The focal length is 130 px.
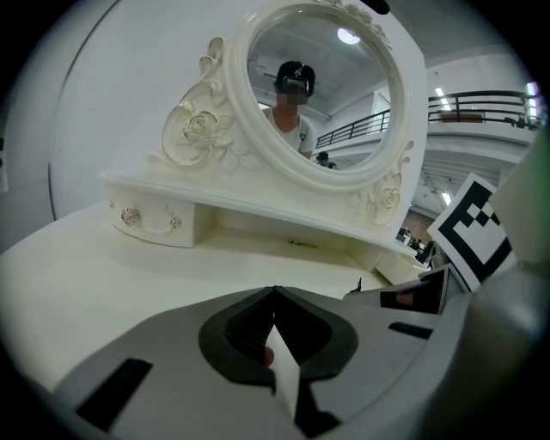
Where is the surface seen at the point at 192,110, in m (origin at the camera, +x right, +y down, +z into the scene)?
(-0.158, -0.214, 0.180)

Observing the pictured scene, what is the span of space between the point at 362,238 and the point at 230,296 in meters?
0.226

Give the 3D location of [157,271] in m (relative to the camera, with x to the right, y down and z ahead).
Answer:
(-0.134, 0.058, 0.115)

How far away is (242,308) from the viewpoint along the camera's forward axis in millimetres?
71

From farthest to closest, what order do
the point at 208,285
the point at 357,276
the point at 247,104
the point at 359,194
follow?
1. the point at 359,194
2. the point at 357,276
3. the point at 247,104
4. the point at 208,285

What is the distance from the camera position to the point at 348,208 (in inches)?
12.36

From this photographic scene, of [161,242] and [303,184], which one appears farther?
[303,184]

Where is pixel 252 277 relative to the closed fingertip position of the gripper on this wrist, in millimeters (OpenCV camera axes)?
(-37, 21, 55)

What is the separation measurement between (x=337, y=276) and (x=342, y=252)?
0.144 metres

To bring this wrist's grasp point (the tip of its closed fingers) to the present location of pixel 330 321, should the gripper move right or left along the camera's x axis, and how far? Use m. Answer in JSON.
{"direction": "right", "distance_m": 0.022}

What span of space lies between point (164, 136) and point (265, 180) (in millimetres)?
230

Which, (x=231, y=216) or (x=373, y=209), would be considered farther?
(x=373, y=209)

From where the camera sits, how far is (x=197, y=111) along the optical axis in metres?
0.183

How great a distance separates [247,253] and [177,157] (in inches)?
9.10

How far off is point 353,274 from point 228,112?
1.362 ft

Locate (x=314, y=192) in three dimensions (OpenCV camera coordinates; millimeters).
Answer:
(91, -64, 283)

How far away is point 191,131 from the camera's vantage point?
191mm

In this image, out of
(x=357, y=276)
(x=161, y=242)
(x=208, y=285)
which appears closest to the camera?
(x=208, y=285)

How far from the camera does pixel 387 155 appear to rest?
26.4cm

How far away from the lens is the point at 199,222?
18.3cm

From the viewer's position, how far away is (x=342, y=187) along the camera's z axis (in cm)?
27.7

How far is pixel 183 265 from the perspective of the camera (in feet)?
0.461

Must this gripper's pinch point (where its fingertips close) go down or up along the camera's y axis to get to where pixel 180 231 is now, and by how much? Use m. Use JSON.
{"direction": "up", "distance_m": 0.039}

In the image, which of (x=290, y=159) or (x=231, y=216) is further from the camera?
(x=231, y=216)

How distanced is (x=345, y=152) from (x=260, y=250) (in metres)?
3.764

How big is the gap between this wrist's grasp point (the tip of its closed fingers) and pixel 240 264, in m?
0.092

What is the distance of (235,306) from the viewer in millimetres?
74
